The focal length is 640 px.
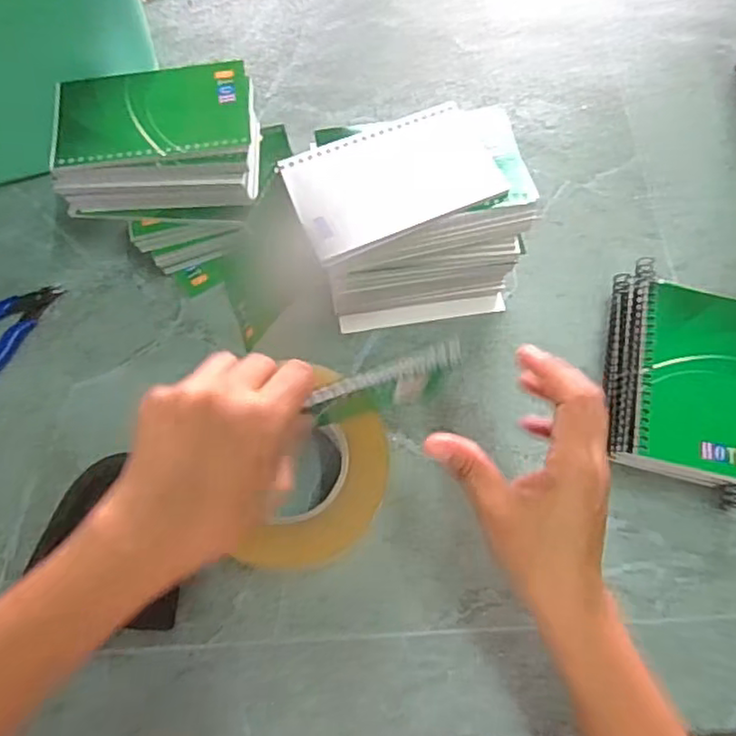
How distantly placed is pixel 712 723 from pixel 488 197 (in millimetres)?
358

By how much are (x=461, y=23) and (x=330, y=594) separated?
0.546 meters

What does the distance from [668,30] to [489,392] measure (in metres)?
0.432

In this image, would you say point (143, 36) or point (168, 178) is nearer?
point (168, 178)

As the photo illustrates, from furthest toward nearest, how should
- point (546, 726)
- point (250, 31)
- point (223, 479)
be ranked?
point (250, 31) > point (546, 726) > point (223, 479)

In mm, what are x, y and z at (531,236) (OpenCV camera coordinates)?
(139, -112, 540)

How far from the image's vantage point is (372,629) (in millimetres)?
419

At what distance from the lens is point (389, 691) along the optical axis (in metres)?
0.407

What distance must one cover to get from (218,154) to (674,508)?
0.399 m

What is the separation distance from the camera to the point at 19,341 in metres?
0.495

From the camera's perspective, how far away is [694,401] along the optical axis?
0.444 m

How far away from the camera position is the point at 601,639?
0.317m

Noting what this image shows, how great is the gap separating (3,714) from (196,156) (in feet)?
1.090

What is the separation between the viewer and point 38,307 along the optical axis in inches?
19.79

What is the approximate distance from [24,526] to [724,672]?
1.564ft

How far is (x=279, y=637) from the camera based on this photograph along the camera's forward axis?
1.373 feet

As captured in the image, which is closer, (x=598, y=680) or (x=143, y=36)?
(x=598, y=680)

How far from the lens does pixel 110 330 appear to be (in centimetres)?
50.0

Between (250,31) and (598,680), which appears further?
(250,31)

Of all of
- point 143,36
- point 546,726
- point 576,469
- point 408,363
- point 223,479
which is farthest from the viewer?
point 143,36

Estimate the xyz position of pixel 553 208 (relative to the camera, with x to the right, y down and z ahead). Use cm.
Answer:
(16.0, -13.8, 54.9)

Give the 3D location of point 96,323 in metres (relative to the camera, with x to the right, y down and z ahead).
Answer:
(-0.216, -0.036, 0.503)

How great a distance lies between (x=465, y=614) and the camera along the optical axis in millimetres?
422
